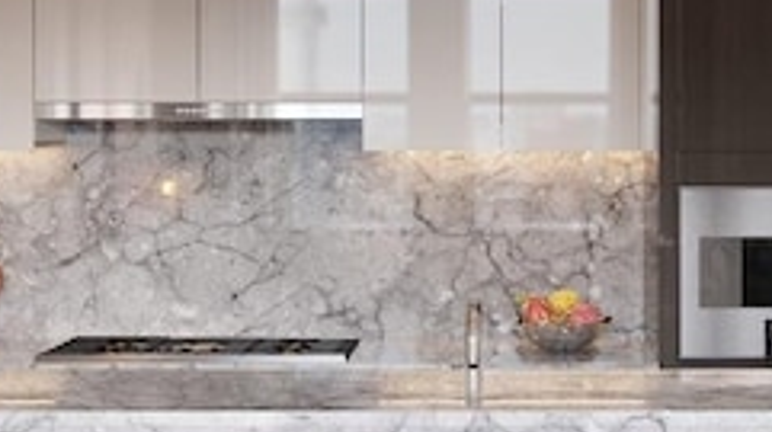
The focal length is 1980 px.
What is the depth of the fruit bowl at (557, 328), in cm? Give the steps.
Endpoints: (517, 323), (608, 323)
True span: about 23.2 cm
Span in pixels = 608 - 517 = 91 px
Depth = focal length * true span / span in pixels = 1980 * 23.2 / 91 = 504.8 cm
